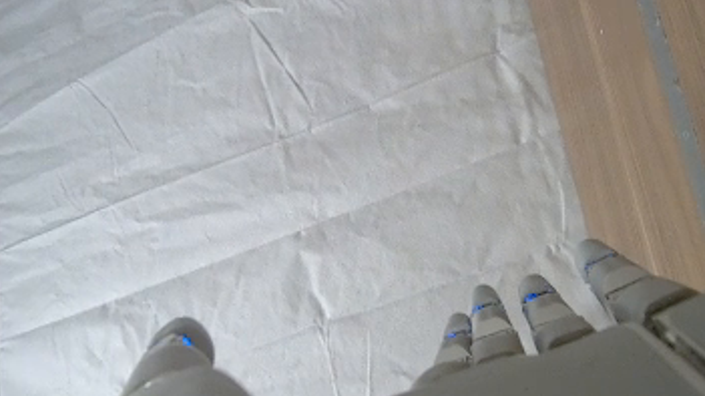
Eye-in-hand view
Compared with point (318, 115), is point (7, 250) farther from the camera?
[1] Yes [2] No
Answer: [1]
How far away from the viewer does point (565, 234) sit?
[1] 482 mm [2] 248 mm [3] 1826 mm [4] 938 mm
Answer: [1]
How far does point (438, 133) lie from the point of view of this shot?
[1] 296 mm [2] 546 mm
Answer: [2]
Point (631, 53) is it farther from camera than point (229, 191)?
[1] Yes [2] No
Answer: [2]
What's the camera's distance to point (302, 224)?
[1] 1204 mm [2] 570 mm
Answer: [2]
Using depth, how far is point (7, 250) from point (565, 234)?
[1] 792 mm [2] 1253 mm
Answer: [1]
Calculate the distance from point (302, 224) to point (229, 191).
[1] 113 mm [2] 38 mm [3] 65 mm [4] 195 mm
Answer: [1]
